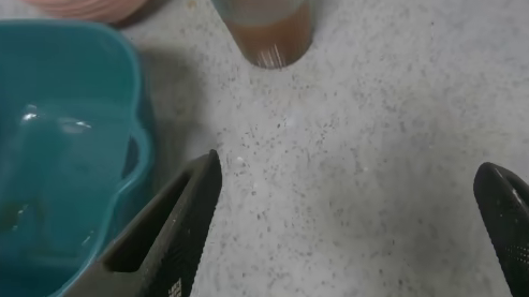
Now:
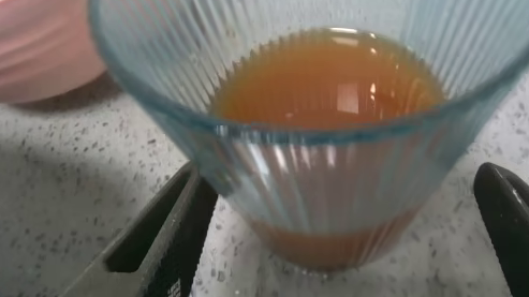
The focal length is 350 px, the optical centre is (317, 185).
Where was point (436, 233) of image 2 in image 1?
[324, 43]
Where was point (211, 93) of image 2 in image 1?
out of view
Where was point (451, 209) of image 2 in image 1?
[330, 32]
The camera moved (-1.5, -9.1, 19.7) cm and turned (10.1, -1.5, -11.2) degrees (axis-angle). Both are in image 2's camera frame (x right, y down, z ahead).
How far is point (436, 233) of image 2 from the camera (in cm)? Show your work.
Same point in image 1: (324, 43)
Lens distortion: small
With the camera's turn undone = (324, 43) rotated by (-10.1, 1.5, 11.2) degrees = (353, 115)
Parallax in y = 115 - 233 = -118 px
Pixels from centre = 115 - 185 = -70 px
Depth = (focal length * move down - pixels from centre * move ahead) / parallax = (350 * (-9.1) - (-70) * 19.7) / (-118) = (-3185 - (-1379)) / (-118) = -1806 / (-118) = 15.3 cm
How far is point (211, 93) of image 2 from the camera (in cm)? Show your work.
Same point in image 1: out of view, so can't triangulate
Depth by eye ≈ 10.8 cm
